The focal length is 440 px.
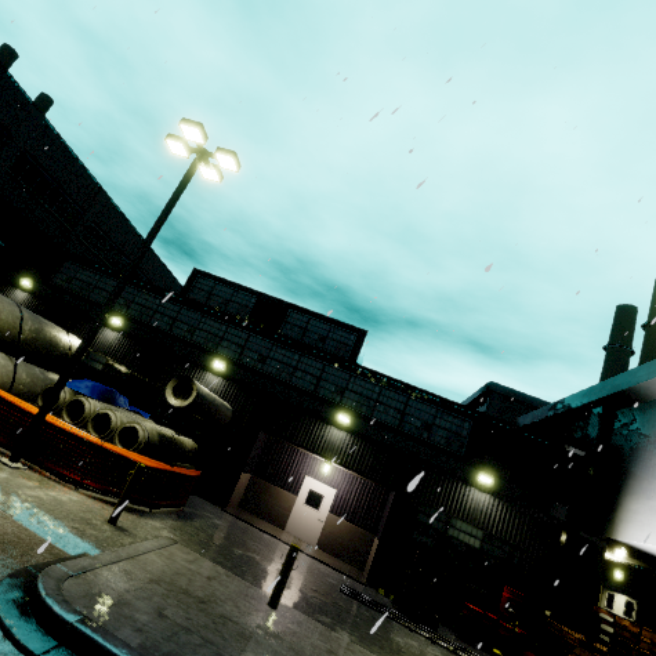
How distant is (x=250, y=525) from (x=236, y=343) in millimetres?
7844

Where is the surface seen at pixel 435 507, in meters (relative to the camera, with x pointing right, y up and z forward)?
(4.09, -6.97, 18.28)

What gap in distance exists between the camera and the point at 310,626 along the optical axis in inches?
360

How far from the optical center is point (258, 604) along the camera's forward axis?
890 centimetres

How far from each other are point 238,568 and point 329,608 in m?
2.58

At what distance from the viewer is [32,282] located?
22.2m

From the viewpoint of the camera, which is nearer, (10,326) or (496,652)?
(496,652)

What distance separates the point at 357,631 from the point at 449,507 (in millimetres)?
8302

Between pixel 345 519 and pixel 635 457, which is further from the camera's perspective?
pixel 345 519

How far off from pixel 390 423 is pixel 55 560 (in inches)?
567

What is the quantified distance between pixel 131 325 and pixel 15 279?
7.66 meters

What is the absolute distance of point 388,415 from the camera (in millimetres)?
19599

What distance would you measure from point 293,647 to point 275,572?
16.9 ft

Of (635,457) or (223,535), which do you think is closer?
(223,535)

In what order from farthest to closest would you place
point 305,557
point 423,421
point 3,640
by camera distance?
point 423,421, point 305,557, point 3,640

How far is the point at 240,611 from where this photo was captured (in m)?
8.08

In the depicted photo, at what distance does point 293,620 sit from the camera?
897 centimetres

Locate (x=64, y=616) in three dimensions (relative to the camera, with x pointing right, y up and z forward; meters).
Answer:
(-3.08, -3.34, 5.06)

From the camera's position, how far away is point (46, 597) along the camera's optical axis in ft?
17.2

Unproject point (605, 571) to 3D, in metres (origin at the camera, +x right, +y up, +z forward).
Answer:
(13.60, -11.99, 24.28)

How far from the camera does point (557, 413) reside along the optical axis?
22.9 m

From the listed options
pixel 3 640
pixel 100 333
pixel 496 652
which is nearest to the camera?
pixel 3 640

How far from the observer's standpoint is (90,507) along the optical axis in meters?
10.0
